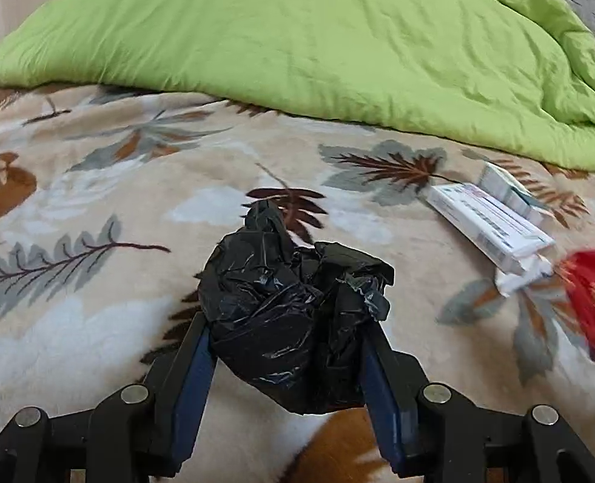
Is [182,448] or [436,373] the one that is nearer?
[182,448]

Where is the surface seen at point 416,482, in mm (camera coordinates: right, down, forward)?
(53, 106, 132)

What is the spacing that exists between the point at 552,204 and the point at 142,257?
0.402 metres

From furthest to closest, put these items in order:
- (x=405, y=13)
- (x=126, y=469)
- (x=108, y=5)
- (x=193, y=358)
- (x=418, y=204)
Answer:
1. (x=405, y=13)
2. (x=108, y=5)
3. (x=418, y=204)
4. (x=193, y=358)
5. (x=126, y=469)

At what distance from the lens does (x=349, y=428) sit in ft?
0.501

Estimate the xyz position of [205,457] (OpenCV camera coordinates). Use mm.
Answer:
(-37, 90, 132)

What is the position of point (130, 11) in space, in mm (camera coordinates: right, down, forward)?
(-221, -303, 389)

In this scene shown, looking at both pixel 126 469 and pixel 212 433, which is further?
pixel 212 433

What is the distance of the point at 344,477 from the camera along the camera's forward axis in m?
0.133

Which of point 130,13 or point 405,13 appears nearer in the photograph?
point 130,13

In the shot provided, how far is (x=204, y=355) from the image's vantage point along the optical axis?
0.101m

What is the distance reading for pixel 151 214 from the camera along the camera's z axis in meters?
0.231

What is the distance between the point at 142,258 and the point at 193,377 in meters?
0.135

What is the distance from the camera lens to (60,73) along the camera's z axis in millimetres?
393

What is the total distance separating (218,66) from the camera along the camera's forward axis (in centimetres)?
41.2

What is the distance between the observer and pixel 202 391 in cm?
9.4

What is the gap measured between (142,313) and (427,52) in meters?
0.503

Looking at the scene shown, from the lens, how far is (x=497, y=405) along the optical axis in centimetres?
16.6

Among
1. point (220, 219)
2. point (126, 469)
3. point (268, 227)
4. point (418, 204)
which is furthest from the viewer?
point (418, 204)

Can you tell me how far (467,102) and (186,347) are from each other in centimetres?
49.4

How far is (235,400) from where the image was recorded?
156 mm

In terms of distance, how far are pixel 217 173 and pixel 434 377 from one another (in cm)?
20.8

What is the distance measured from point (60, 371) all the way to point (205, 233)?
0.125 metres
